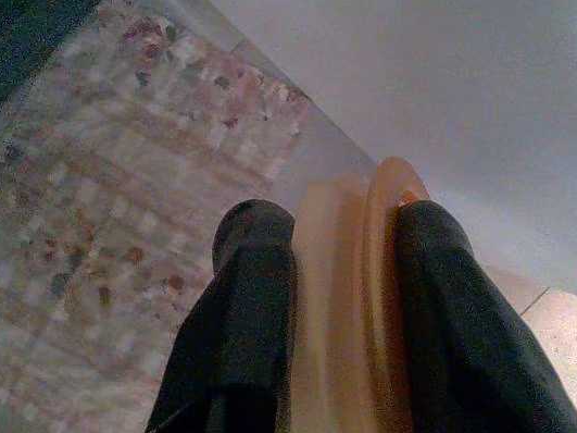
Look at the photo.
1. Depth reading at point x=35, y=202? [millimeters]
701mm
2. The pale orange container seen at x=351, y=318 is how far from the camera? [millimeters]
69mm
3. If you measured from the camera, how much farther would point x=215, y=8 be than point x=416, y=403? [millimeters]
610mm
4. Report the depth value at point x=62, y=62. [millimeters]
694mm
